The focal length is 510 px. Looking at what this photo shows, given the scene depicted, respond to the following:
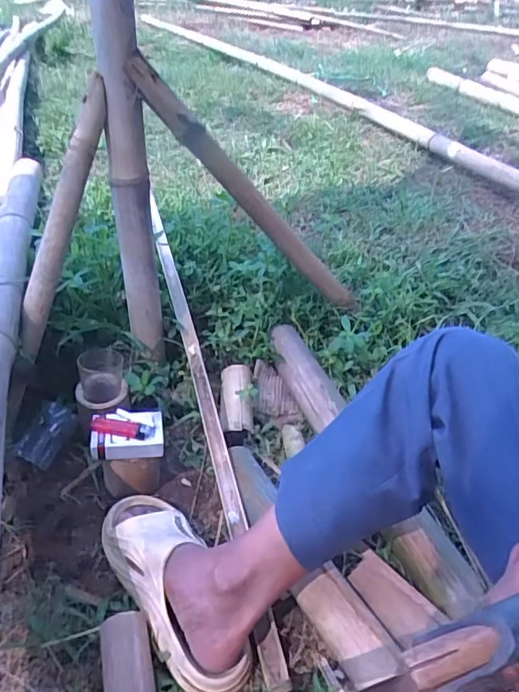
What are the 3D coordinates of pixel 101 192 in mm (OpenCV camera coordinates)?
(-391, -380, 1266)

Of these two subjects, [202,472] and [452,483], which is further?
[202,472]

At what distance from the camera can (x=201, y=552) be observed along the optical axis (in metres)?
0.586

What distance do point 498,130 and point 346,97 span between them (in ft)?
2.004

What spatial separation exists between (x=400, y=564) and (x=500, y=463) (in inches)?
10.84

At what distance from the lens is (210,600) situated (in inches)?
21.59

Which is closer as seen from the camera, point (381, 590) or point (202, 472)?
point (381, 590)

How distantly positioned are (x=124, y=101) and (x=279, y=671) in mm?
742

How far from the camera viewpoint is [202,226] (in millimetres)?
1119

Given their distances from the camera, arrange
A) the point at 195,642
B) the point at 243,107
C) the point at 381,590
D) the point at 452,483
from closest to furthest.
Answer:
the point at 452,483 → the point at 195,642 → the point at 381,590 → the point at 243,107

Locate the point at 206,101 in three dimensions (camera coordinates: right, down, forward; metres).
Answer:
(-0.222, -1.026, 2.153)

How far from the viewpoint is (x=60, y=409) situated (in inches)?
31.56

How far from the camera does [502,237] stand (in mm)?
1340

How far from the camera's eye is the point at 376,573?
0.646 meters

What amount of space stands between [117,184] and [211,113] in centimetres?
150.6

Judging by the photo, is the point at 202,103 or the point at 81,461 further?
the point at 202,103

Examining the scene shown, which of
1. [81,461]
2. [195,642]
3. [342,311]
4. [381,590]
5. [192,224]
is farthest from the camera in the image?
[192,224]

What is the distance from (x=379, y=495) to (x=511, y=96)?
2.221m

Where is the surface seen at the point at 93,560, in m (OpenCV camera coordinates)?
(-0.224, 0.289, 0.690)

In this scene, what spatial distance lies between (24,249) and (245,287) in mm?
417

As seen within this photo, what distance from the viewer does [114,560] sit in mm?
643

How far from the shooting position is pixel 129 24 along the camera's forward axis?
0.655 m

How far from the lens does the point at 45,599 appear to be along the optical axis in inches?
24.80
